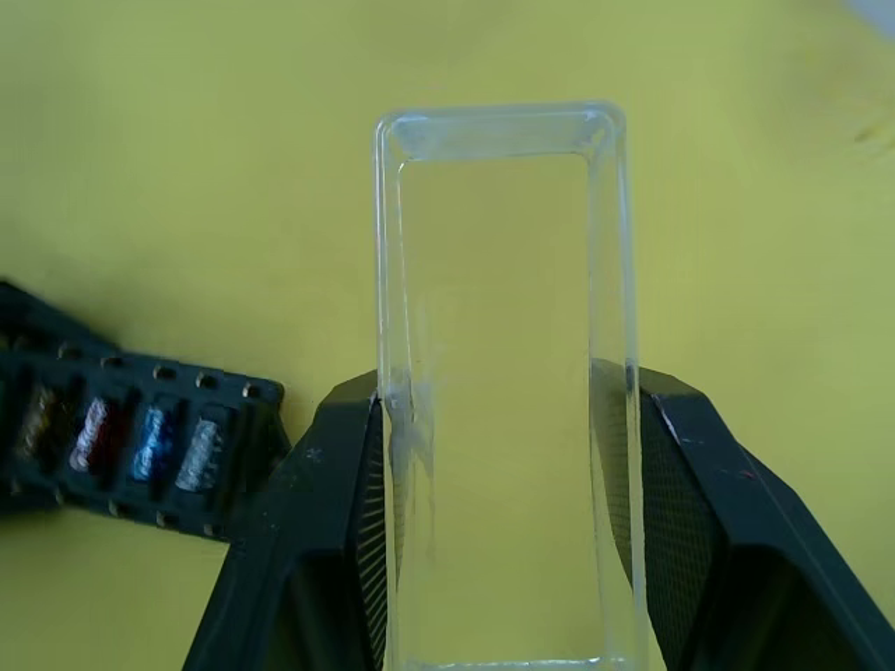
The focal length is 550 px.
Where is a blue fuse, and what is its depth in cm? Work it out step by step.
Position in the image: (157, 436)
Edge pixels: (146, 480), (165, 411)
Apparent size = sqrt((165 - 146)^2 + (480 - 411)^2) = 72 px
Real size: about 2.0 cm
Depth = focal length * real size / apparent size = 550 * 2.0 / 72 = 15.3 cm
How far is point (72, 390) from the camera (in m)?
0.16
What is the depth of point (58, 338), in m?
0.17
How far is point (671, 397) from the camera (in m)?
0.08
